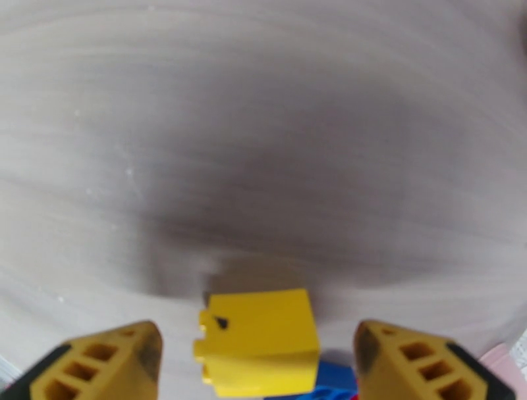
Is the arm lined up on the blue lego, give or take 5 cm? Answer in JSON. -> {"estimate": false}
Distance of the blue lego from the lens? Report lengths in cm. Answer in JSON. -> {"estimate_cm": 11.3}
